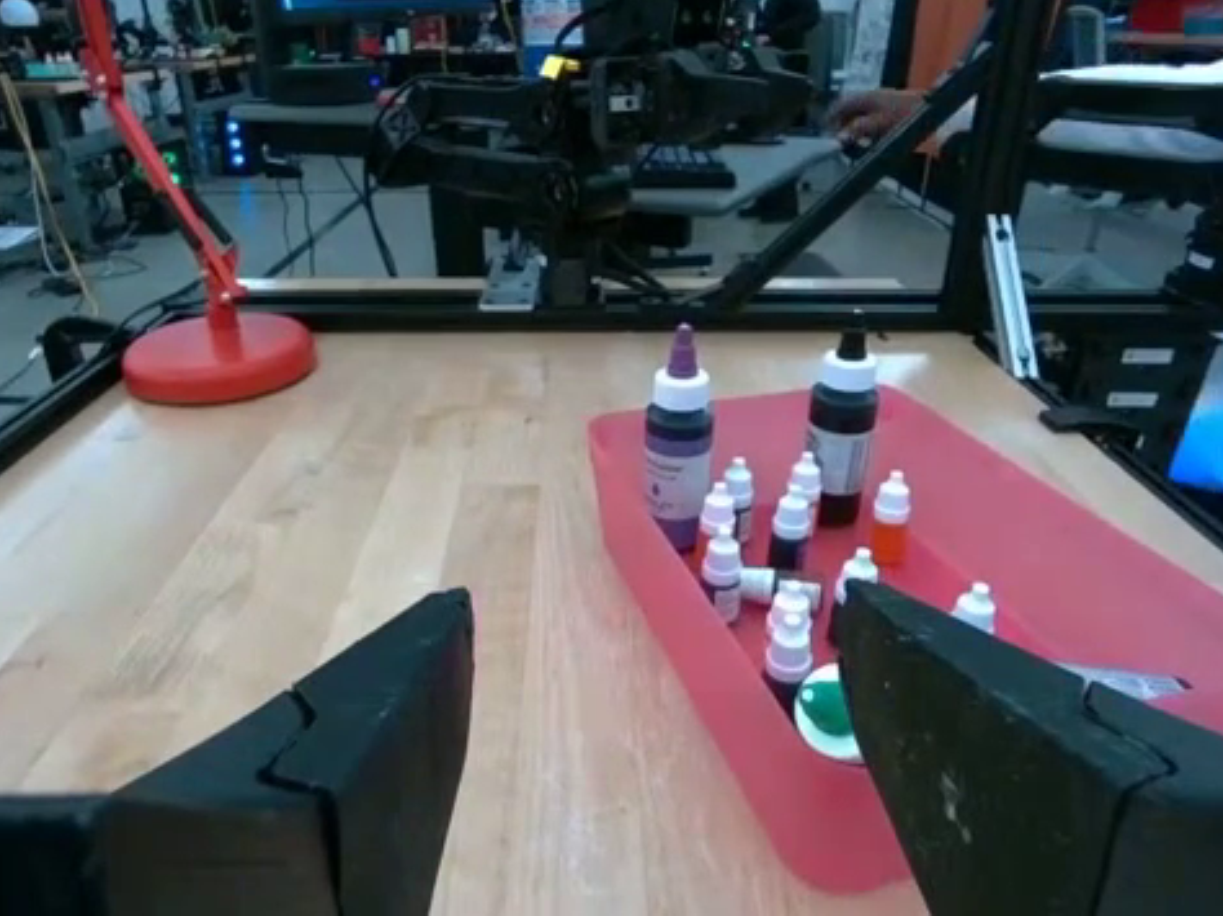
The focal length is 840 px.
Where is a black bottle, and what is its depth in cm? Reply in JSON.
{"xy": [842, 414], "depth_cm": 44.4}
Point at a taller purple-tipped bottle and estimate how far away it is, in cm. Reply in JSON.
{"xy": [677, 414], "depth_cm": 41.9}
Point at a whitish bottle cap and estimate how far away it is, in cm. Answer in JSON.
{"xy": [894, 488], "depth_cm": 42.7}
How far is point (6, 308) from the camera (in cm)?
310.0
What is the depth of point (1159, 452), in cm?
82.6
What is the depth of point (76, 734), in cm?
34.5
